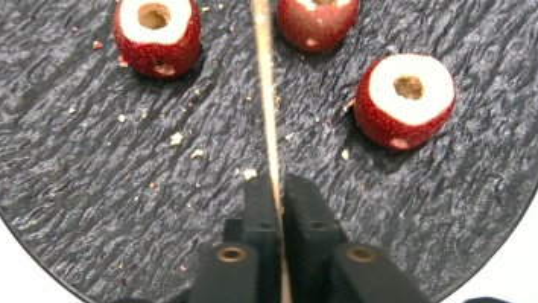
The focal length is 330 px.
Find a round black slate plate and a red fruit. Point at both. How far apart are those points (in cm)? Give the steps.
Round black slate plate: pixel (114, 206), depth ≈ 11.1 cm
Red fruit: pixel (157, 25), depth ≈ 11.1 cm
Offset in the image plane ≈ 6.3 cm
Depth offset = 11.1 - 11.1 = 0.0 cm
Total distance = √(offset in the image plane² + depth offset²) = √(6.3² + 0.0²) = 6.3 cm
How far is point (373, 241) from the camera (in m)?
0.110
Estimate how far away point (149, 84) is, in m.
0.125
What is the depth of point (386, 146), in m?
0.112
